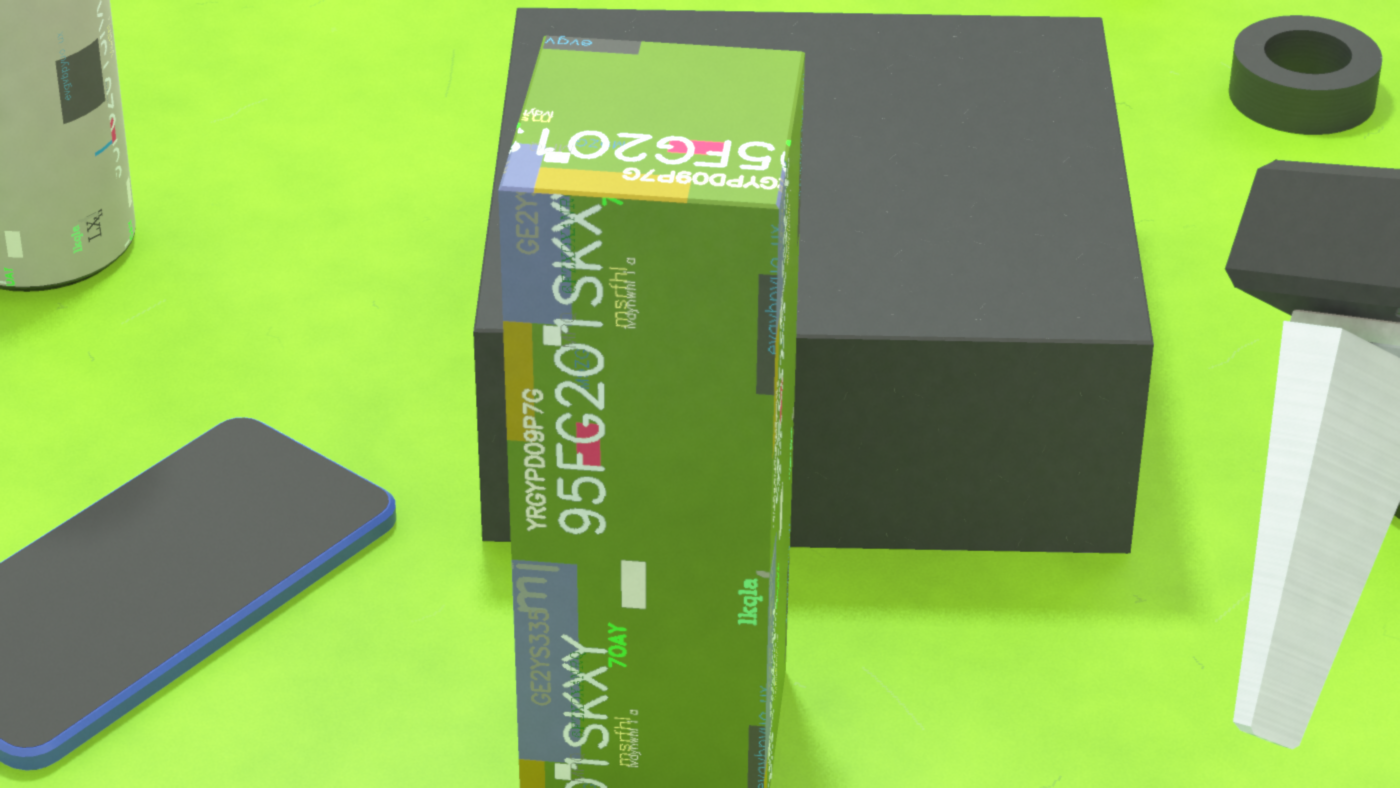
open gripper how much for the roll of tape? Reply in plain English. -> Width-wise, the roll of tape comes in at 5.3 cm.
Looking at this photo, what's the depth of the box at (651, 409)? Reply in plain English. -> In this image, the depth of the box at (651, 409) is roughly 79.0 cm.
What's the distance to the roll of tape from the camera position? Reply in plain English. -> From the viewpoint of this photo, the roll of tape is 116.5 cm away.
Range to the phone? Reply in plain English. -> From the lens, the phone is about 94.9 cm away.
